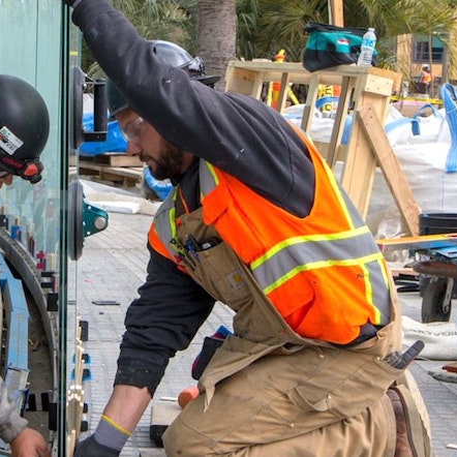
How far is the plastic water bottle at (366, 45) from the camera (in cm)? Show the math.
Edges: (372, 27), (363, 66)
Physical span ≈ 32.9 cm
Span in pixels = √((372 - 363)² + (66 - 27)²) = 40 px
Focal length ≈ 980 px
Distance = focal length × physical span / span in pixels = 980 × 32.9 / 40 = 806.0 cm
